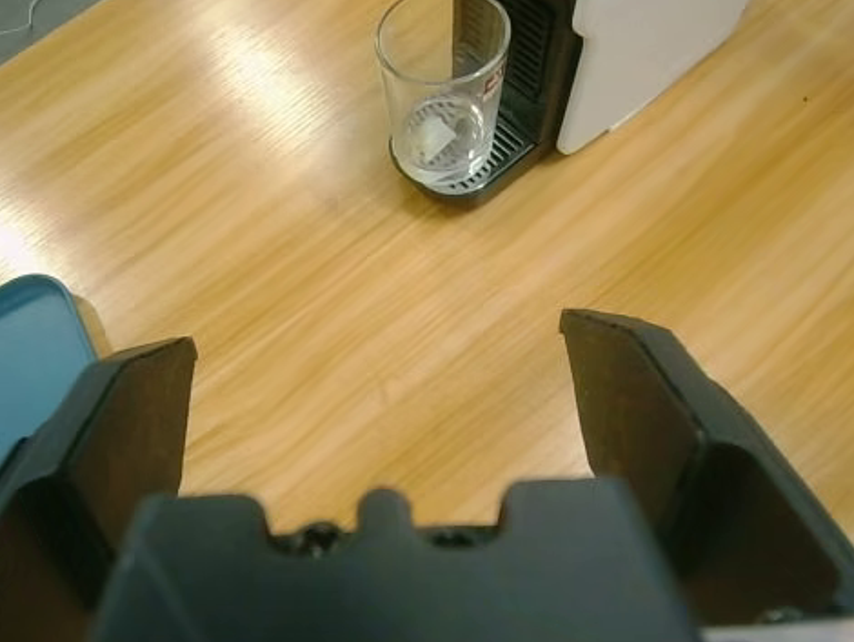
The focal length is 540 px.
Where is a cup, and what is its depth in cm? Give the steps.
Pixel: (442, 39)
Opposite edges: (384, 87), (500, 87)
Apparent span = 500 - 384 = 116 px
Actual span ≈ 6.4 cm
Depth = focal length × actual span / apparent span = 540 × 6.4 / 116 = 29.8 cm
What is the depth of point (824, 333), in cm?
32.3
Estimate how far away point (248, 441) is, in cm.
33.9
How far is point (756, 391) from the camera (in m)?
0.32
